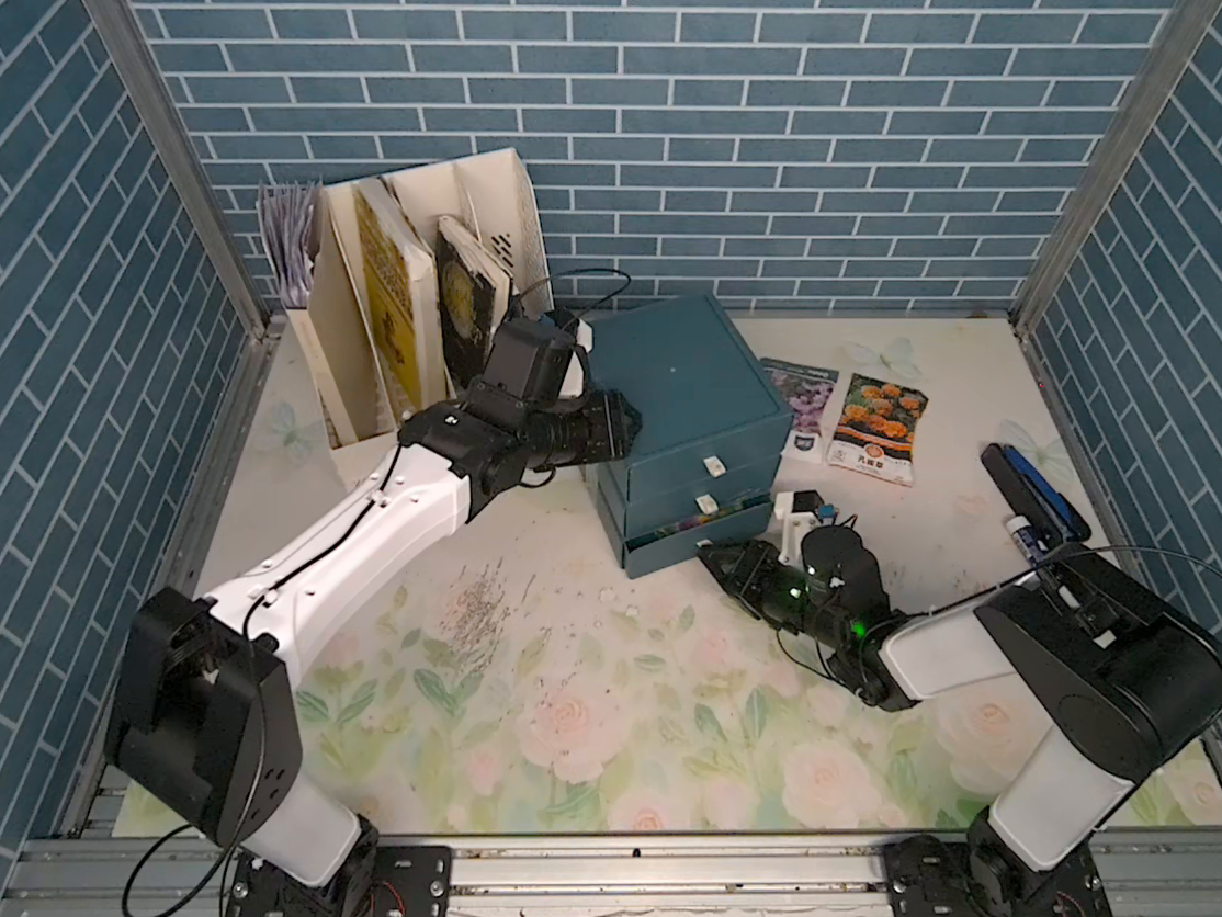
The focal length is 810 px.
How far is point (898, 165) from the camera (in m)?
1.074
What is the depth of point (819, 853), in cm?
79.0
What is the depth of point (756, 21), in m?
0.928
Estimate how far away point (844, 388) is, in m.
1.152
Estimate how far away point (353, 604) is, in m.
0.508
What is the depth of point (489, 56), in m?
0.955
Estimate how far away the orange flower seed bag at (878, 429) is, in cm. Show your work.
Edges: (836, 416), (919, 442)
Actual size ≈ 11.4 cm
Size in the image = √((919 - 836)² + (442 - 416)²) = 87 px
Depth = focal length × actual size / size in the image = 810 × 11.4 / 87 = 106.1 cm
